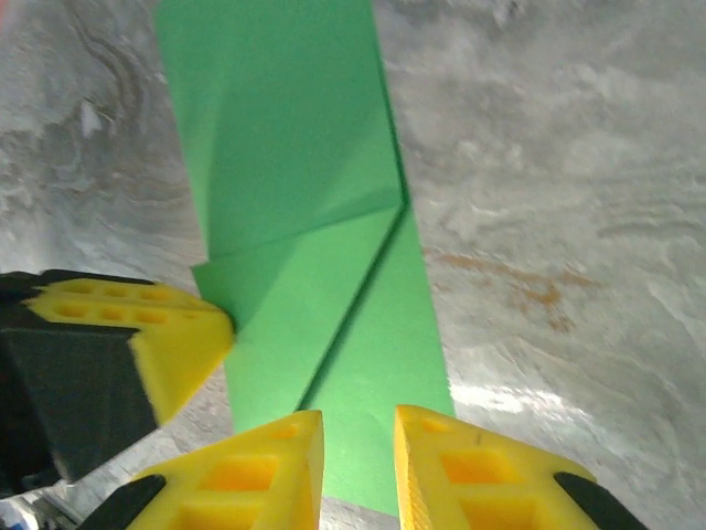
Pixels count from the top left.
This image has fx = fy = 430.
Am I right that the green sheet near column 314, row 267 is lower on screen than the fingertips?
no
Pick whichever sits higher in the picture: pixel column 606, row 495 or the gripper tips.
the gripper tips
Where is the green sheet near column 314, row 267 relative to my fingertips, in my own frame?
left by 1.4 centimeters, up by 1.0 centimeters and forward by 6.0 centimeters
